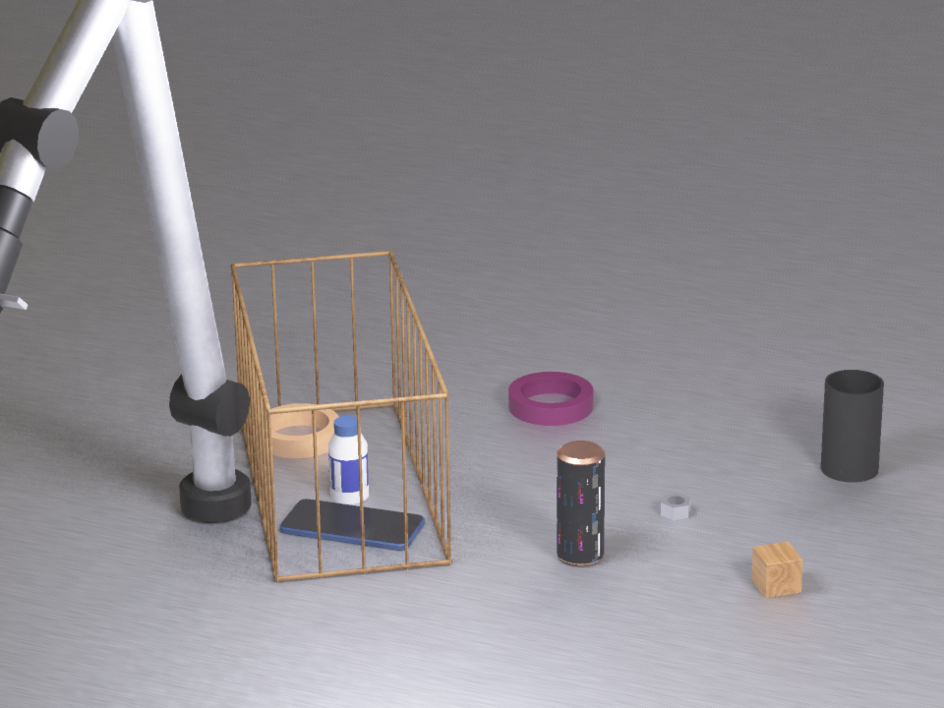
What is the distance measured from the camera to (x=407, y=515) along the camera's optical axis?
2.958m

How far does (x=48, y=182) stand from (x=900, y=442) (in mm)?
1485

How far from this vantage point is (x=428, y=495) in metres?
2.984

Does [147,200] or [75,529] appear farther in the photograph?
[75,529]

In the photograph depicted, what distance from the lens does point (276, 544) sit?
2.820 metres

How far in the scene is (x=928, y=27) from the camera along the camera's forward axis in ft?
15.095

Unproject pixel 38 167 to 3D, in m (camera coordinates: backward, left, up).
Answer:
(-2.614, 0.440, 0.189)

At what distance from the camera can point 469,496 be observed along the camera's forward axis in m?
3.017

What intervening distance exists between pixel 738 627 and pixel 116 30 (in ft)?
2.977

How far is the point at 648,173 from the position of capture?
12.993 feet

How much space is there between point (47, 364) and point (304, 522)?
0.580m

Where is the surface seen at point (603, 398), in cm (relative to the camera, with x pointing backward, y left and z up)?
(-324.8, -16.6, -5.6)

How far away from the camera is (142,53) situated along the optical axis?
8.763 ft

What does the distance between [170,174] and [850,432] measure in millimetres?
855

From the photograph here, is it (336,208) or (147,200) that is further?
(336,208)

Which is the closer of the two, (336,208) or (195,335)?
(195,335)

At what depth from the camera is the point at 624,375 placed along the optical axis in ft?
10.857

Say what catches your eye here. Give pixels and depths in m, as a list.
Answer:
- phone (348,524): 2.941 m
